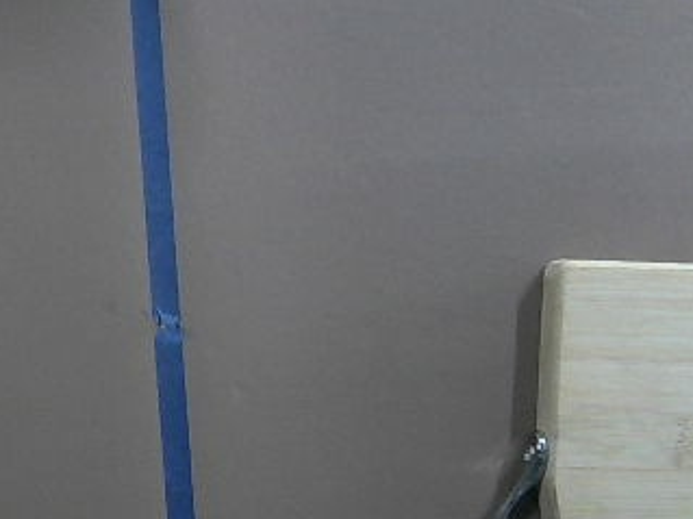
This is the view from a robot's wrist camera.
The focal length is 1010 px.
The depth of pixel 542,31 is three hundred ninety-six millimetres.
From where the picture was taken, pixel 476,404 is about three hundred seventy-nine millimetres away.
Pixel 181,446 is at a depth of three hundred fifty-four millimetres.
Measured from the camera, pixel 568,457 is three hundred seventy-one millimetres away.
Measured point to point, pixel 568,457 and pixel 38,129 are two hundred twenty-two millimetres apart.
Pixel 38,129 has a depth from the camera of three hundred forty-eight millimetres.
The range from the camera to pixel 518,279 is three hundred eighty-seven millimetres.
